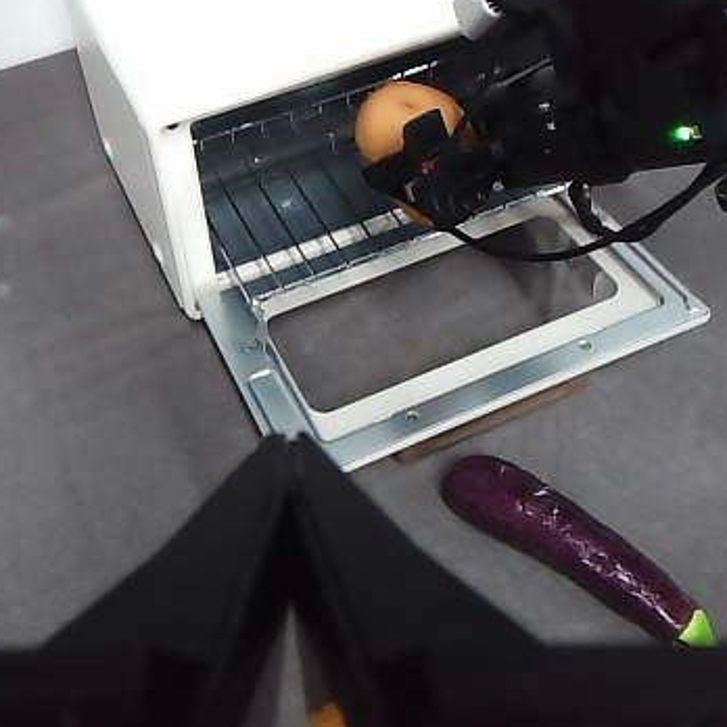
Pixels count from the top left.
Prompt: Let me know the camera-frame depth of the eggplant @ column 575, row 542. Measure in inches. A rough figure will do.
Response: Depth: 20 inches.

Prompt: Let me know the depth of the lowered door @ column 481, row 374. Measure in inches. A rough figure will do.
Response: Depth: 23 inches.

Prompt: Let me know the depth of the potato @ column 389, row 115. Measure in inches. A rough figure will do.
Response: Depth: 21 inches.

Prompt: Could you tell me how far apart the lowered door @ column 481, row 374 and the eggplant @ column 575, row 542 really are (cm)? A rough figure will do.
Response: roughly 11 centimeters

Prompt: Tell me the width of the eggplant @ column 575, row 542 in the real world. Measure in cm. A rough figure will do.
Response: Close to 4 centimeters.

